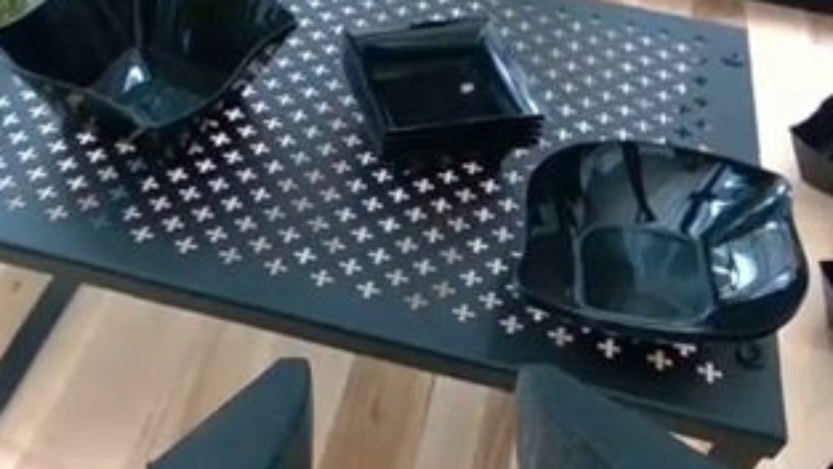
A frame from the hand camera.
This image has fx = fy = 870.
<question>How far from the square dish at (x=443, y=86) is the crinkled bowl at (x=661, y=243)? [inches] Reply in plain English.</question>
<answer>Straight line: 4.2 in.</answer>
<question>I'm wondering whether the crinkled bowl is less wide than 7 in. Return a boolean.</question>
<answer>true</answer>
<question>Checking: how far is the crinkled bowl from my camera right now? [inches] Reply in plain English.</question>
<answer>The crinkled bowl sits about 11.3 in away.</answer>
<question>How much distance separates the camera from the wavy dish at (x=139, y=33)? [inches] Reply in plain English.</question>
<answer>Depth: 14.1 in.</answer>
